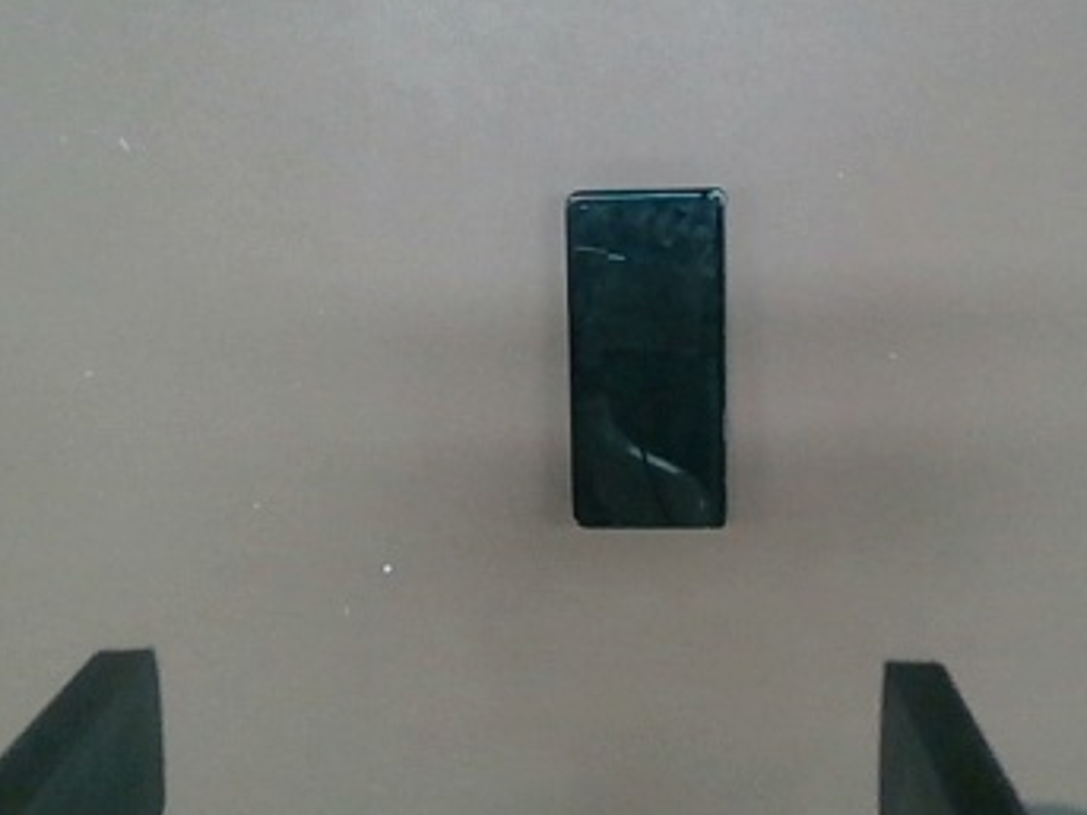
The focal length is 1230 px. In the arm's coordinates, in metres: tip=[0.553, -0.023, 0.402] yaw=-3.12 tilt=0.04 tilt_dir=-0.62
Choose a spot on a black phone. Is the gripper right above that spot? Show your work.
Black phone: at (644, 252)
Going straight down, the gripper lands at: (612, 296)
Error right in the picture ~ 0.014 m
Error up in the picture ~ 0.020 m
Picture right, in the arm's axes = (cos(yaw), sin(yaw)) = (cos(-3.12), sin(-3.12)) = (-1.000, -0.022)
Picture up, in the arm's axes = (-sin(yaw), cos(yaw)) = (0.022, -1.000)
Move = error right * picture right + error up * picture up = 0.014 * (-1.000, -0.022) + 0.020 * (0.022, -1.000) = (-0.014, -0.020) m
Target = tip + move = (0.553, -0.023) + (-0.014, -0.020) = (0.539, -0.043) m
Distance to move = sqrt((-0.014)**2 + (-0.020)**2) = 0.024 m
Lined up (within 0.02 m)? 0.024 >= 0.02, so no
